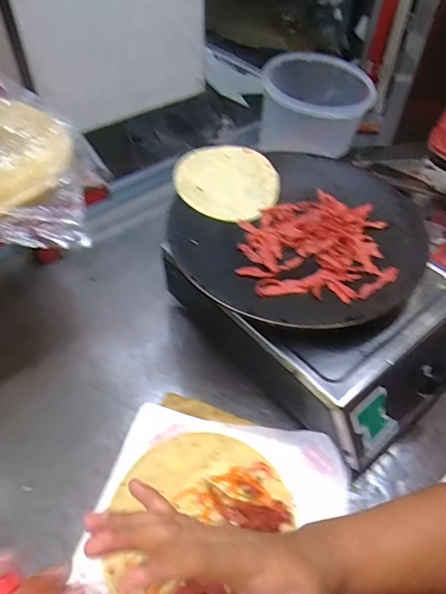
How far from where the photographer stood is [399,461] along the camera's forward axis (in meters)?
0.550

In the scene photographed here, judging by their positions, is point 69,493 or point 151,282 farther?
point 151,282

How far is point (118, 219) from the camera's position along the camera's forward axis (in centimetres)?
84.3

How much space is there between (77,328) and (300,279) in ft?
1.199

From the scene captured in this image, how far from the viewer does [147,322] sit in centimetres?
69.3

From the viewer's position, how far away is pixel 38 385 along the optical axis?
615mm

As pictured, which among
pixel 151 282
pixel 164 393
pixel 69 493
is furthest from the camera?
pixel 151 282

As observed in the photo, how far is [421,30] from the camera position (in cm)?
82.3

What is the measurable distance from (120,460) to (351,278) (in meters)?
0.360

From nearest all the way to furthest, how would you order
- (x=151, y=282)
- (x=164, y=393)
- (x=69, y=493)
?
(x=69, y=493) < (x=164, y=393) < (x=151, y=282)

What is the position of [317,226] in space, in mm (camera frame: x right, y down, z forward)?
(127, -95, 594)

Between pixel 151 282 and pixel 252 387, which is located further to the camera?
pixel 151 282

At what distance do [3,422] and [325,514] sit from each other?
41.9cm

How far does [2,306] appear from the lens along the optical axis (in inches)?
28.30

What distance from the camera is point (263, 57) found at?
2.230 meters

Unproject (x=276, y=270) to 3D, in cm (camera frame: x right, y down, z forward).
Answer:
(6.8, -3.3, 55.3)

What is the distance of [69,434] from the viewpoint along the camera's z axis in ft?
1.838

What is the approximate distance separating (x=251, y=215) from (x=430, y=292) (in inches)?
10.27

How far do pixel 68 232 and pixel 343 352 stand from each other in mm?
327

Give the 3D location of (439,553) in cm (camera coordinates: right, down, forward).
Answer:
(17.0, 20.1, 34.4)

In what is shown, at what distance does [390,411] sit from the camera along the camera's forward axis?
52.8cm

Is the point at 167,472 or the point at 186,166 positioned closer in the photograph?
the point at 167,472

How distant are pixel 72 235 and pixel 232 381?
31.6 centimetres
